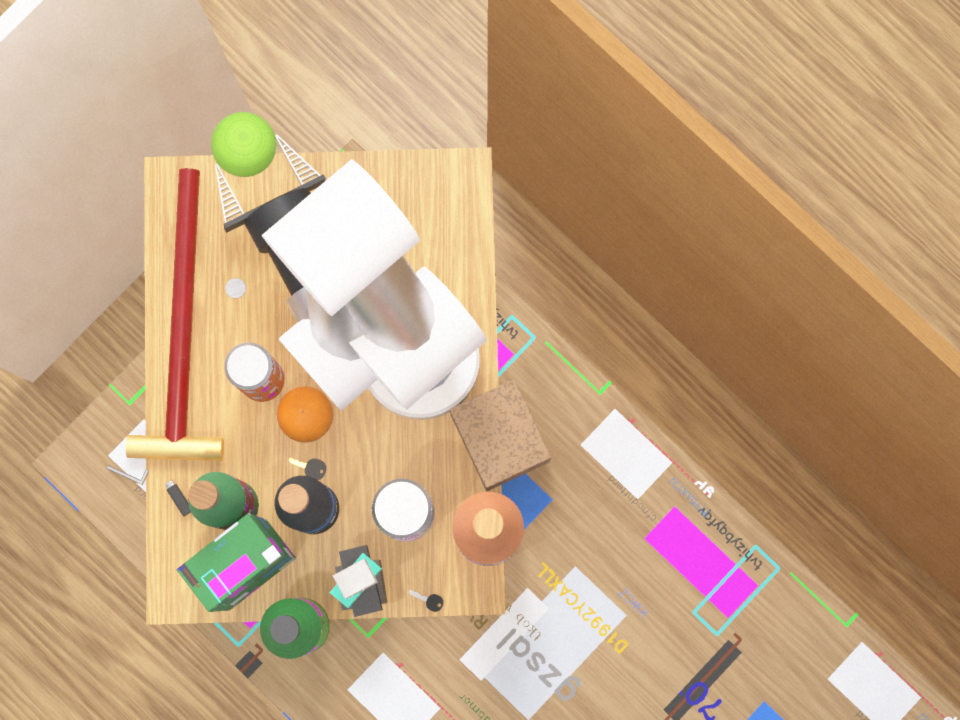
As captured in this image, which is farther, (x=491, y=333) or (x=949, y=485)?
(x=949, y=485)

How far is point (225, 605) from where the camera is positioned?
6.589 ft

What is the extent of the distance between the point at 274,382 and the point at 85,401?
106.6cm

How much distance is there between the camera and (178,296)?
2125 millimetres

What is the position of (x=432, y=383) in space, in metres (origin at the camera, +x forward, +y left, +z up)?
(1.925, 0.050, -0.025)

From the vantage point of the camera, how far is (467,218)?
2.161 m

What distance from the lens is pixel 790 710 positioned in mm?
2090

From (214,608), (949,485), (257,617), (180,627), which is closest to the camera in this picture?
(214,608)

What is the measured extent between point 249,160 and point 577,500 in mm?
544

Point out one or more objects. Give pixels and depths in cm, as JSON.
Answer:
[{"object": "key", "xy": [312, 467], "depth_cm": 212.2}, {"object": "plug", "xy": [178, 498], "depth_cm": 211.1}]

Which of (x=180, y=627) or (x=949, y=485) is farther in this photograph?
(x=180, y=627)

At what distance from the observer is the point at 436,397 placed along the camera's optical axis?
2.099m

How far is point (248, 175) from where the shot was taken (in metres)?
2.006

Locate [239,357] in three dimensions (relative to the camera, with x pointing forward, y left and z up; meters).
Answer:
(2.006, 0.265, 0.003)

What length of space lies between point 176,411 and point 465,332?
15.85 inches

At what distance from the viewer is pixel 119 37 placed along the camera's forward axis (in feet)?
7.269

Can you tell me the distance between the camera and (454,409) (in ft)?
6.744

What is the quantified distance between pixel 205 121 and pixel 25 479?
2.345ft
